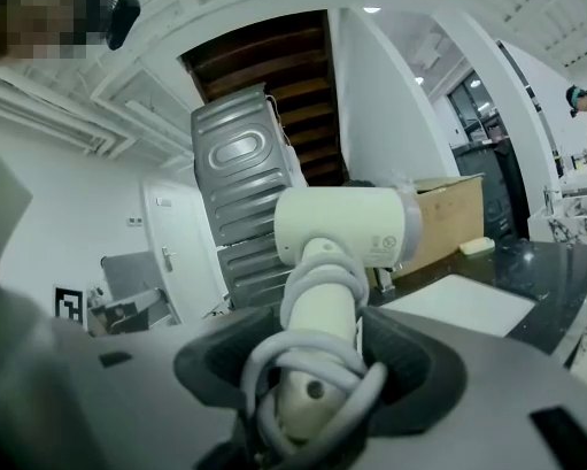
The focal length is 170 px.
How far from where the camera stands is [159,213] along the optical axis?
2116 mm

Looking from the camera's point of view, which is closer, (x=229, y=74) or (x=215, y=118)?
(x=215, y=118)

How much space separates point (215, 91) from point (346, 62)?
1.302m

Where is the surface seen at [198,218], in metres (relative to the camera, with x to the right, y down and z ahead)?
(-1.736, -0.271, 2.992)

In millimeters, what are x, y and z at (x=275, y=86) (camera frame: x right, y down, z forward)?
(-228, -1479, 1406)

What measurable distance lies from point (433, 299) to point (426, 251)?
0.739 feet

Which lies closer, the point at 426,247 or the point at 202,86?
the point at 426,247

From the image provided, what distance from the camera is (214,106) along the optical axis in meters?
0.830

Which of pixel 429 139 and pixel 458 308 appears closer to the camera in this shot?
pixel 458 308

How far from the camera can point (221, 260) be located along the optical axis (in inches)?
34.71

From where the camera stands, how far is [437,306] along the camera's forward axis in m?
0.341

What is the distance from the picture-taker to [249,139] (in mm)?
826

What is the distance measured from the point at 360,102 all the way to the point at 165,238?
9.284 ft

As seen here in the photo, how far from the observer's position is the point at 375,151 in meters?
1.398

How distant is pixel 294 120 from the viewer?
1660mm

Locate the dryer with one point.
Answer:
(344, 228)

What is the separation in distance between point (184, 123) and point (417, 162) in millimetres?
2497

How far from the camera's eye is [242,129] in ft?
2.707
